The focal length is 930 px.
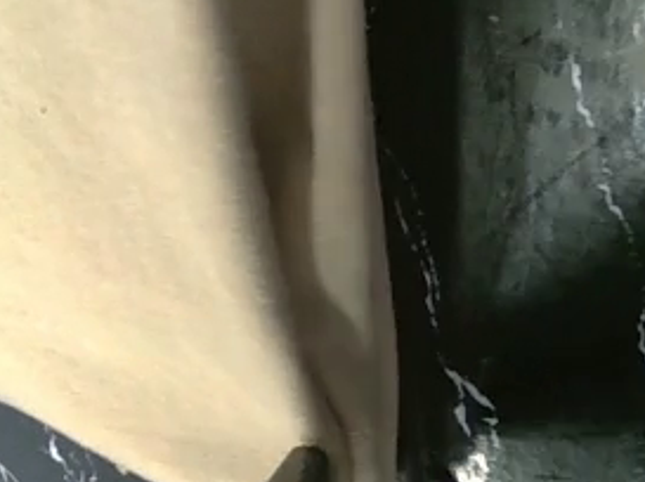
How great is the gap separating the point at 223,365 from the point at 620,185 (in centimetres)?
6.7

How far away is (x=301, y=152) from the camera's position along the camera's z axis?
0.425 ft

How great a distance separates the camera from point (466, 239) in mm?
133

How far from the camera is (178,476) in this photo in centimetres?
17.4

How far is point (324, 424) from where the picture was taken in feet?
0.458

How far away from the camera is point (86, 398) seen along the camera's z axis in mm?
181

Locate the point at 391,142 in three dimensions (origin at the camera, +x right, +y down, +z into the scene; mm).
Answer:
(10, -14, 135)

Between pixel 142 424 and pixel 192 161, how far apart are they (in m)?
0.062

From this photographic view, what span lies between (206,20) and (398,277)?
0.049 metres

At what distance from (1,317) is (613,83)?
13.2cm

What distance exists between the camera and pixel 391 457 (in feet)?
0.458

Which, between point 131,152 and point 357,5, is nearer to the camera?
point 357,5

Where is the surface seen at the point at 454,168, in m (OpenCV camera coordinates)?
(0.018, -0.010, 0.129)

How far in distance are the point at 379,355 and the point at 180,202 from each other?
3.6cm

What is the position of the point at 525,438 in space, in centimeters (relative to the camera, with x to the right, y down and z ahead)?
(3.2, 3.1, 14.1)

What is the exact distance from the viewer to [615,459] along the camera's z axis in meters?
0.130

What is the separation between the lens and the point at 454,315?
0.141 m

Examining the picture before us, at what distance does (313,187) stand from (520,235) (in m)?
0.029

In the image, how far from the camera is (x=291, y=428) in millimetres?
143
